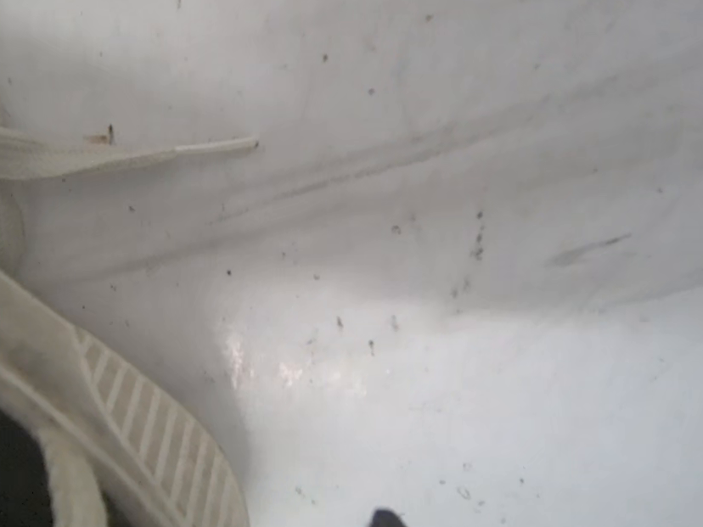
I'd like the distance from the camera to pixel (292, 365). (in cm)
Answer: 13.8 centimetres
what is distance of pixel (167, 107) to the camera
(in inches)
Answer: 4.5 inches
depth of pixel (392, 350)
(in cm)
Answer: 14.2 centimetres
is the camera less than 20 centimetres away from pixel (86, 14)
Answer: Yes
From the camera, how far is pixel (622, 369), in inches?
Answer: 6.1 inches
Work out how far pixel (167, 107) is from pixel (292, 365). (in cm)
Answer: 6.3 centimetres
